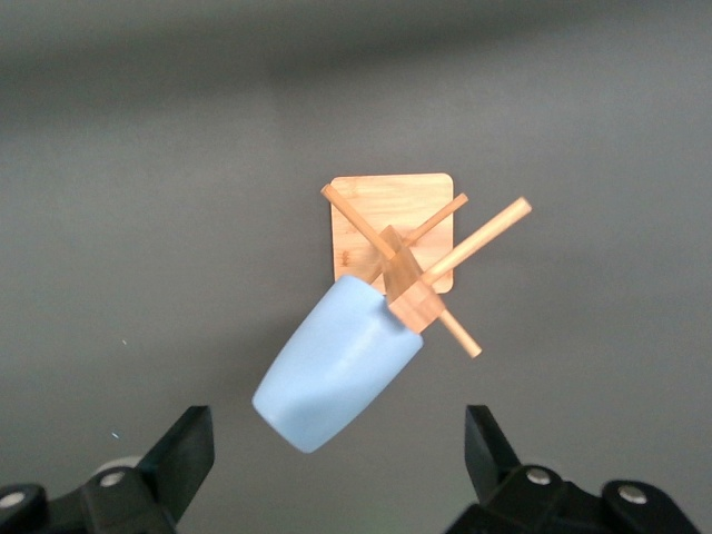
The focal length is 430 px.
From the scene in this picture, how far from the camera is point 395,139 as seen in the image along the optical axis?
1.869 ft

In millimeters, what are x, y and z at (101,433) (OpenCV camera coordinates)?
(-395, 252, 653)

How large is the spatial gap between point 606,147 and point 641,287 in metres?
0.202

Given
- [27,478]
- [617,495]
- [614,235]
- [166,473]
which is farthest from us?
[27,478]

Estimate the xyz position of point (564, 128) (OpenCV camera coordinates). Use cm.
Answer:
(27.0, -18.5, 56.3)

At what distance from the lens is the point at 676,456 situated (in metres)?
0.646

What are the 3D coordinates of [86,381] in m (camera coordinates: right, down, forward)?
(-0.409, 0.168, 0.638)

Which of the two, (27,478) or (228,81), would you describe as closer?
(228,81)

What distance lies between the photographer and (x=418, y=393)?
2.082 ft

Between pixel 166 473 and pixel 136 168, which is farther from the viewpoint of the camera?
pixel 136 168

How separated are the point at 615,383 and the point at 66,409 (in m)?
0.823

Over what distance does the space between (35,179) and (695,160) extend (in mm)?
894

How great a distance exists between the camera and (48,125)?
572mm

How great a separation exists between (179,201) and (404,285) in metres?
0.437

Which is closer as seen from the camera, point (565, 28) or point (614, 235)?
point (565, 28)

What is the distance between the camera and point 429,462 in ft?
2.148

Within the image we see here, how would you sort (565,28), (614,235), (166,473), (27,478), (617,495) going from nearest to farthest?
(617,495) < (166,473) < (565,28) < (614,235) < (27,478)

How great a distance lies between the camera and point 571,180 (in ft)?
1.888

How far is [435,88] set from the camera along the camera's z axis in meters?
0.557

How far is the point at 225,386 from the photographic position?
63.7cm

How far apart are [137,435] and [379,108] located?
0.599m

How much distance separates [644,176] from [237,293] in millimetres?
579

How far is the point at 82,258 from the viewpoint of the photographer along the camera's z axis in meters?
0.605
